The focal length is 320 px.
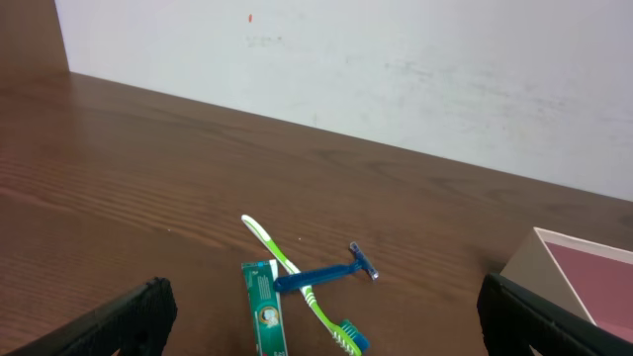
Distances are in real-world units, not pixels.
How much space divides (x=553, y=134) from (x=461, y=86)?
19.4 cm

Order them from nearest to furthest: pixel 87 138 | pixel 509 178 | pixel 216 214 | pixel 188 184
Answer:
pixel 216 214 → pixel 188 184 → pixel 87 138 → pixel 509 178

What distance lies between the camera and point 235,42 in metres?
0.559

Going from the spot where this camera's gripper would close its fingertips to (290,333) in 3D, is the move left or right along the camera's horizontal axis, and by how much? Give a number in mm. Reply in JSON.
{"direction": "left", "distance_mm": 23}

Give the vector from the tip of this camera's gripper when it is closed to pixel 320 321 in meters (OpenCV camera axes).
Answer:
(0.002, 0.088, 0.177)

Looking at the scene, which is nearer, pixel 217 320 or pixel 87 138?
pixel 217 320

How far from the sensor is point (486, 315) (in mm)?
91

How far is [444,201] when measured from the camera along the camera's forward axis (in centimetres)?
48.4

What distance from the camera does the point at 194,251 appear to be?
31.3 centimetres

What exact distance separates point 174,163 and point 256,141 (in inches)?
5.52

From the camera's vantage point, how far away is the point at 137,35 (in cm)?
57.5

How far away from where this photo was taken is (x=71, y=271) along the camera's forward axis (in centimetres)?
26.9

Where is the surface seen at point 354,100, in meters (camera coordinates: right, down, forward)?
(0.064, -0.143, 0.584)

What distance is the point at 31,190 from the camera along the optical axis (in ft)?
1.113

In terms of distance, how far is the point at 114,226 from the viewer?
0.319 m

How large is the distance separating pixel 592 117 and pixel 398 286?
0.493 metres

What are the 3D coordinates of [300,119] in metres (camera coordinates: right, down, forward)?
(-0.037, -0.115, 0.617)

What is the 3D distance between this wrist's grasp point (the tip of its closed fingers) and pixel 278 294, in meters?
0.190

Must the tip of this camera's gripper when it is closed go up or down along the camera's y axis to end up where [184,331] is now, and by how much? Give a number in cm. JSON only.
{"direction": "down", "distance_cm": 8.4}

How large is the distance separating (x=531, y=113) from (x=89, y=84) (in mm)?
805

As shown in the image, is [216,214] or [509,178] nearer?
[216,214]

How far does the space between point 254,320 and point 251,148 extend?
310 millimetres

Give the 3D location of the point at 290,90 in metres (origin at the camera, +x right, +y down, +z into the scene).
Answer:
(-0.053, -0.162, 0.590)

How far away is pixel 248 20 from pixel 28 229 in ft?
1.389

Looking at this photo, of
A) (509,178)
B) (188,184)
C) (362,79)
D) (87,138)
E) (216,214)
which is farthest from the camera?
(509,178)

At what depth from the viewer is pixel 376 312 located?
0.293 metres

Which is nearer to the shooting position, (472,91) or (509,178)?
(472,91)
